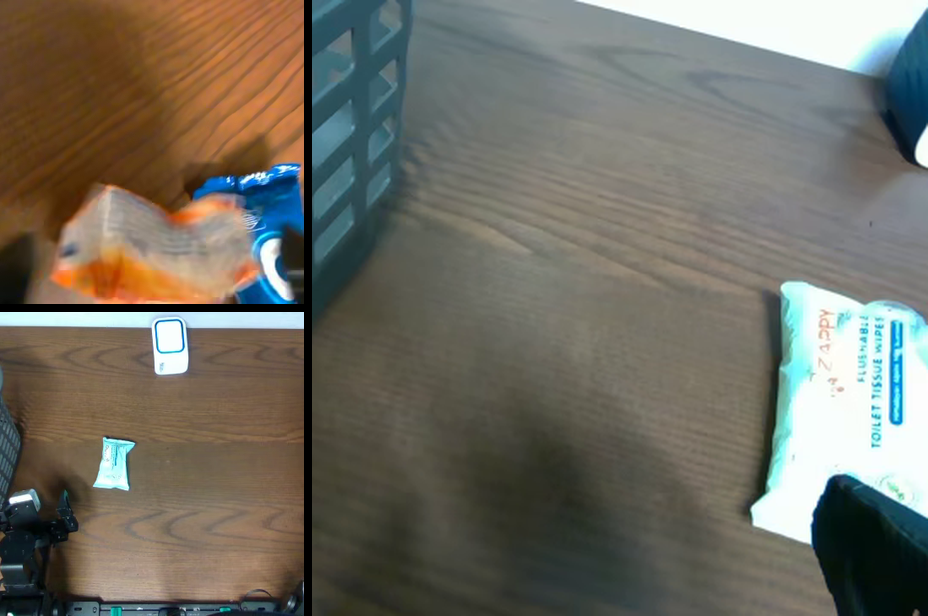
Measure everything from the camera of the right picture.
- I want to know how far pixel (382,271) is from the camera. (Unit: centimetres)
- 25.8 centimetres
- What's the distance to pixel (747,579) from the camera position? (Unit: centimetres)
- 21.4 centimetres
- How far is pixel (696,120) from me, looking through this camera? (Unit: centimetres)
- 42.3 centimetres
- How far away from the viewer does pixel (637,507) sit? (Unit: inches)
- 8.6 inches
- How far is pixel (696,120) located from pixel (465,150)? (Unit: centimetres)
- 18.0 centimetres
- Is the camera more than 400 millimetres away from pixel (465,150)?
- no
